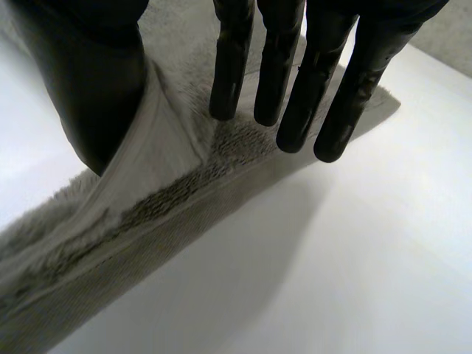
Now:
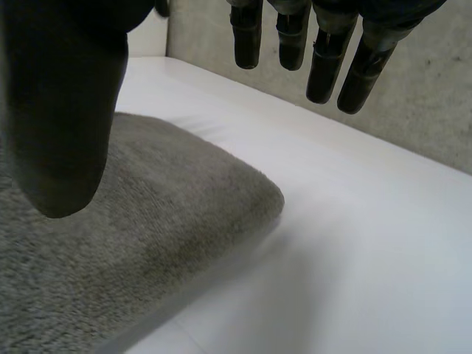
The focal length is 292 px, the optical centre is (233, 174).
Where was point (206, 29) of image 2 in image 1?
out of view
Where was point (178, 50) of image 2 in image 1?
out of view
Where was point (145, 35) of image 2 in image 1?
out of view
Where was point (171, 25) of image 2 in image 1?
out of view
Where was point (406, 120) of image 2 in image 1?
out of view
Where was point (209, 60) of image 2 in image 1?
out of view
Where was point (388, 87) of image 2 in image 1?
out of view
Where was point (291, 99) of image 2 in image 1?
out of view
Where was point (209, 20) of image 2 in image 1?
out of view
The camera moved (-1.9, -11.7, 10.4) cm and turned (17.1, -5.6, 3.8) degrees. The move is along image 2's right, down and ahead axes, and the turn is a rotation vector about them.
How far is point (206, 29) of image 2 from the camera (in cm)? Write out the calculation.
In image 1: out of view, so can't triangulate
Estimated depth ~ 77.0 cm
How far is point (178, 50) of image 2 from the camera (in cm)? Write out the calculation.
In image 1: out of view, so can't triangulate
Estimated depth ~ 85.6 cm
